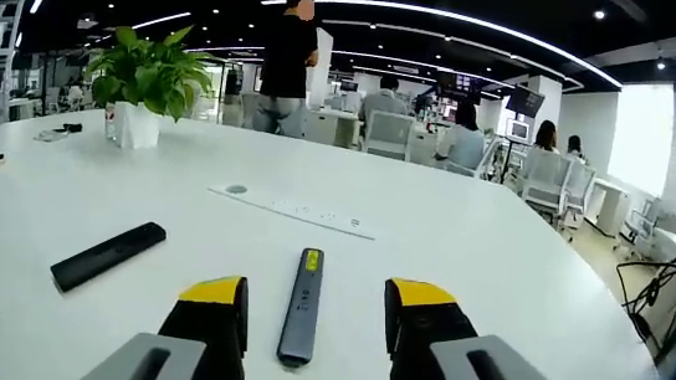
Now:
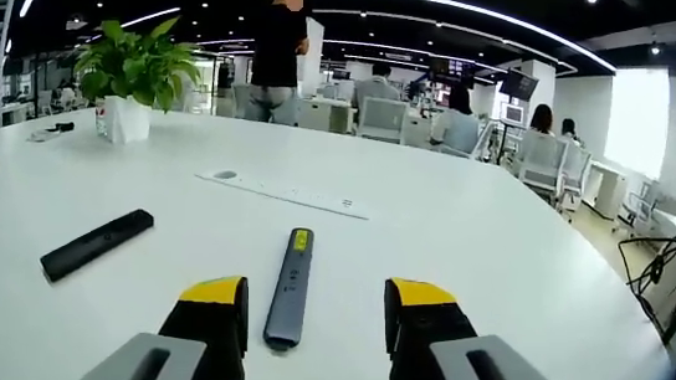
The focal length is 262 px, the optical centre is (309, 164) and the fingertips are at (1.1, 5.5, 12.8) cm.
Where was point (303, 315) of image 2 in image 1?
[314, 333]
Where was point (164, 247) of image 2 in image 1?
[176, 261]
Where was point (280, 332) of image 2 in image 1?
[292, 350]
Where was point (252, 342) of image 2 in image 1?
[265, 357]
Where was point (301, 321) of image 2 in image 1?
[312, 339]
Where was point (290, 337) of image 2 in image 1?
[302, 355]
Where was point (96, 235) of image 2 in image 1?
[108, 247]
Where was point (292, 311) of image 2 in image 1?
[304, 329]
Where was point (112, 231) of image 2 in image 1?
[123, 244]
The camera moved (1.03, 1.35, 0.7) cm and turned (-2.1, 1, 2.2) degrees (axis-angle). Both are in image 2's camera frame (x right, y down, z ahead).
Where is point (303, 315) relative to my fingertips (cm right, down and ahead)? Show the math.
Same point in image 1: (314, 333)
Lens distortion: too large to triangulate
Depth ≈ 16.6 cm
Right of the camera ≈ -0.4 cm
Down from the camera ≈ 10.9 cm
Offset = (right, down, depth) - fingertips = (-0.4, 10.9, 16.6) - (1.1, 5.5, 12.8) = (-1.5, 5.4, 3.8) cm
Would the fingertips close on that exact spot? no
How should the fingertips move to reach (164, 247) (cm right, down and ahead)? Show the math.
Same point in image 1: (176, 261)
Lens distortion: too large to triangulate
Depth ≈ 22.7 cm
Right of the camera ≈ -14.8 cm
Down from the camera ≈ 8.5 cm
Offset = (right, down, depth) - fingertips = (-14.8, 8.5, 22.7) - (1.1, 5.5, 12.8) = (-15.9, 3.0, 9.9) cm
Would the fingertips close on that exact spot? no
